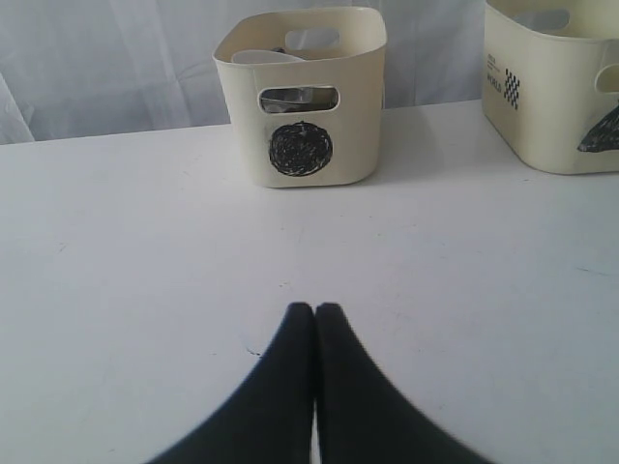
Looking through the camera, pixel (x=15, y=425) is about 0.301 m away.
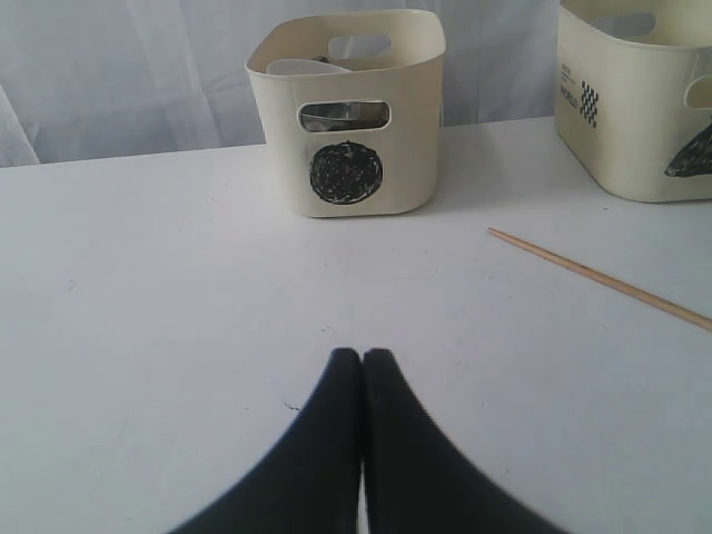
Looking through the camera, pixel (x=25, y=72) is about 0.735 m away.
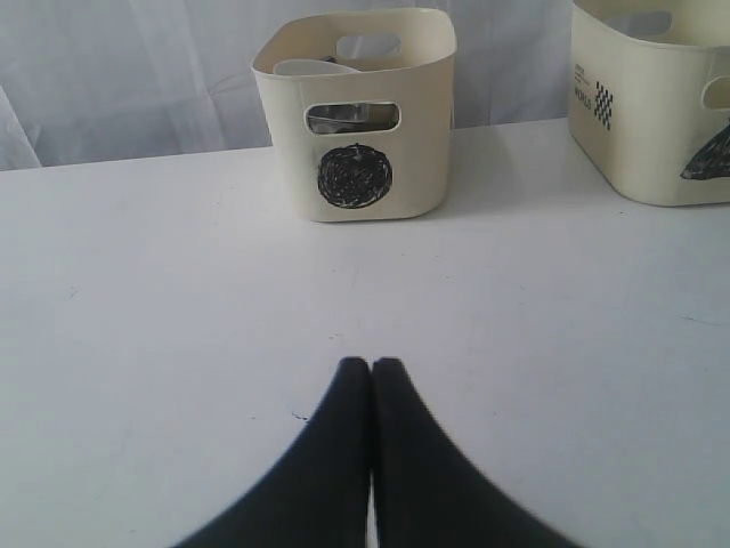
Looking through the camera, pixel (x=421, y=388) is about 0.345 m away.
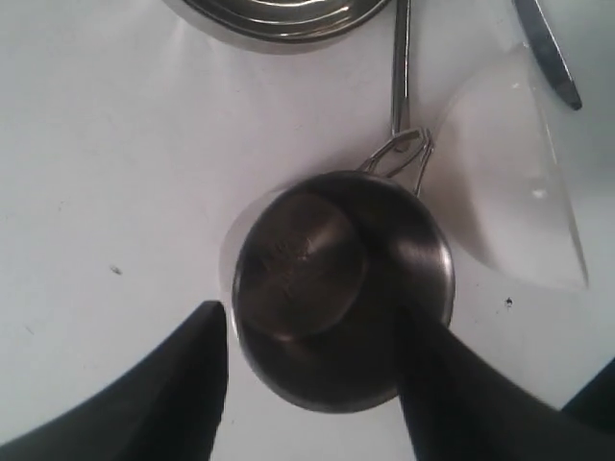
Looking through the camera, pixel (x=155, y=378) is about 0.081 m away.
